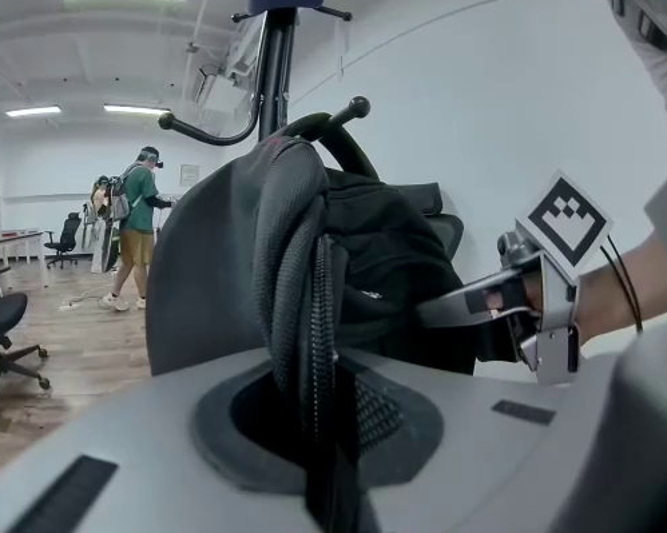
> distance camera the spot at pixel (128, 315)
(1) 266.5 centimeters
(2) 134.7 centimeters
(2)
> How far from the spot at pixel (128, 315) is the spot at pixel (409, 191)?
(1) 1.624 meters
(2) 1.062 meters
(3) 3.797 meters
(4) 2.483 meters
(4)
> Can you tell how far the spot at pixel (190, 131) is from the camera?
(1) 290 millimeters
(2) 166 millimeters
(2)
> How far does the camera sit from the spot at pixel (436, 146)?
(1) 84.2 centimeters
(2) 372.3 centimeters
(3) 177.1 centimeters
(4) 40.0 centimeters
(1)
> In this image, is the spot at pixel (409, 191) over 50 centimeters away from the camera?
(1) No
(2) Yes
(2)
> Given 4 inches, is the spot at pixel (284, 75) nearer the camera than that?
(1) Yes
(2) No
(2)
